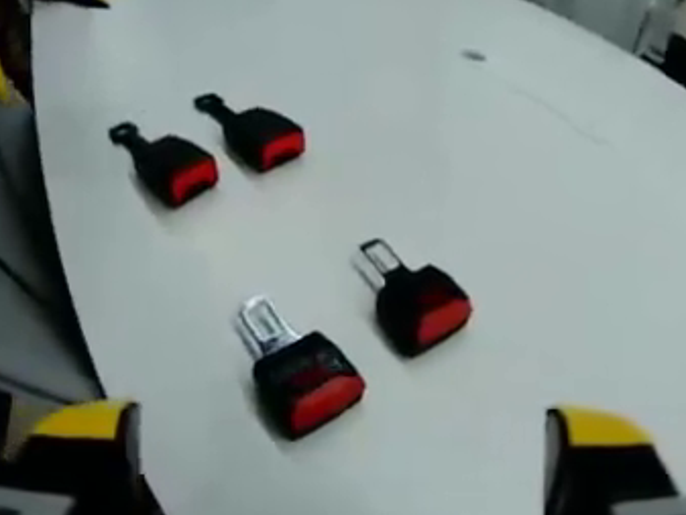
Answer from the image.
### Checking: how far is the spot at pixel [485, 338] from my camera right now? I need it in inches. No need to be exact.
The spot at pixel [485, 338] sits about 11 inches away.

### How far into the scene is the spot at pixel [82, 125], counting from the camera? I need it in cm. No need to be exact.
Looks like 40 centimetres.

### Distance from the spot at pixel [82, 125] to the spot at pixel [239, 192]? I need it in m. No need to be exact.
Estimated: 0.23 metres.

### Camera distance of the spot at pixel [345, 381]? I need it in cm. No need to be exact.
Looks like 23 centimetres.

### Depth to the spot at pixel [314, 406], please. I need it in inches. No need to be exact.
Maybe 9 inches.

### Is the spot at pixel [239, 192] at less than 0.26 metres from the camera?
no

